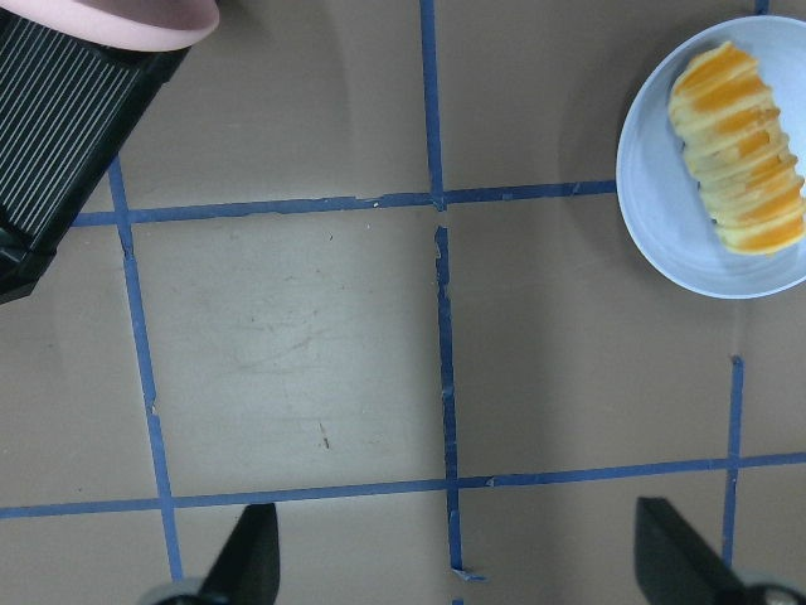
- If the end effector should aim straight at the bread, what in-plane move is needed? Answer in m. Digits only. Positive means right and up.
= 0.201, 0.160
- Along the gripper's forward direction, how far do the fingertips have left to the bread? Answer in m. Digits only.
= 0.256
